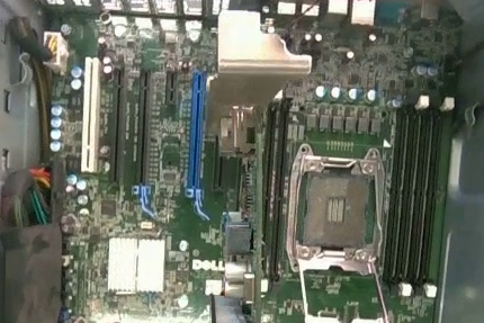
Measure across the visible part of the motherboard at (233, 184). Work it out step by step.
Actual span ≈ 30.4 cm
Edge pixels: (65, 178), (445, 193)
Span in pixels = sqrt((445 - 65)^2 + (193 - 178)^2) = 380 px
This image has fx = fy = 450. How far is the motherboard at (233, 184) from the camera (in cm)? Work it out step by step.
Depth = focal length * actual span / span in pixels = 450 * 30.4 / 380 = 36.0 cm
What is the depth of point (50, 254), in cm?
30.8
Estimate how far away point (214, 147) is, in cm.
35.1
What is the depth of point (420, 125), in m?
0.353
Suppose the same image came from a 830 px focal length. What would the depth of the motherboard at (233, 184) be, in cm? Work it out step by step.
Depth = focal length * actual span / span in pixels = 830 * 30.4 / 380 = 66.4 cm
